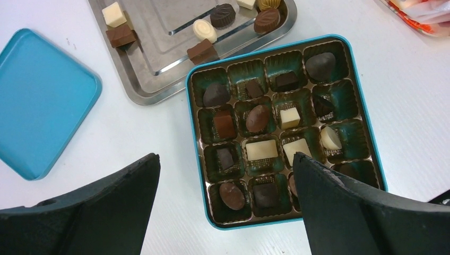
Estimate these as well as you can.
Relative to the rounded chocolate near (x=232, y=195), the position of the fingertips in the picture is higher.
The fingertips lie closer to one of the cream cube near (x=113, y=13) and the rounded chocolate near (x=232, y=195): the rounded chocolate.
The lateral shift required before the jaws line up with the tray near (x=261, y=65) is 0.04 m right.
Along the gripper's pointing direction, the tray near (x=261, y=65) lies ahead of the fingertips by 0.14 m.
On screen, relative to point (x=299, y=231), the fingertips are higher.
